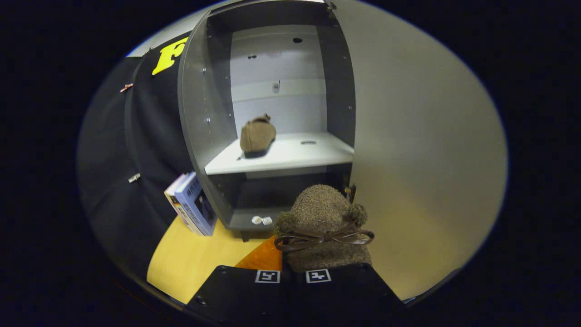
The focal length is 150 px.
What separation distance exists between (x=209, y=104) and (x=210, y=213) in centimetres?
44.7

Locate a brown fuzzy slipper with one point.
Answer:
(323, 227)

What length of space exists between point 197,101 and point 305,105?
1.195 ft

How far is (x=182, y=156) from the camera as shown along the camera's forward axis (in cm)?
59.6

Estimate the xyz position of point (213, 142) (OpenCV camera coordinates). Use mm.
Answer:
(-204, -77, 332)

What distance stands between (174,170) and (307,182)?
2.270ft

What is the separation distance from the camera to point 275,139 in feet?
1.49

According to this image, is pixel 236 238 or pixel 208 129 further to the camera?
pixel 236 238

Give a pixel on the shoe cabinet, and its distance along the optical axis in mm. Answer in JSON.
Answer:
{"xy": [199, 136], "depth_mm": 272}

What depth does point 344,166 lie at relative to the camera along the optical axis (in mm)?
375

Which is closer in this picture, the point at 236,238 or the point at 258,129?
the point at 258,129

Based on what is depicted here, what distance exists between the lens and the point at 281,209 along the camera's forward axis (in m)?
0.42

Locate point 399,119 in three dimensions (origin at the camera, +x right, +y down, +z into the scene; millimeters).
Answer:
(144, -78, 154)

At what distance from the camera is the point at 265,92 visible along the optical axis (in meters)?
0.45

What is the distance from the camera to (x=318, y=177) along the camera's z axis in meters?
0.57

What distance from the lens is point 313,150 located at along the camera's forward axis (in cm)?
33.4

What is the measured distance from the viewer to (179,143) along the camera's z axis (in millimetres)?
569

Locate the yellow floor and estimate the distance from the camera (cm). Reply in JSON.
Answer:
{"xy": [195, 259], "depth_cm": 32.8}

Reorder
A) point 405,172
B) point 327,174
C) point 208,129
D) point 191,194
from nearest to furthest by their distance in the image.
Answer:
1. point 405,172
2. point 208,129
3. point 191,194
4. point 327,174

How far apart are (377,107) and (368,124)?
4.5 centimetres
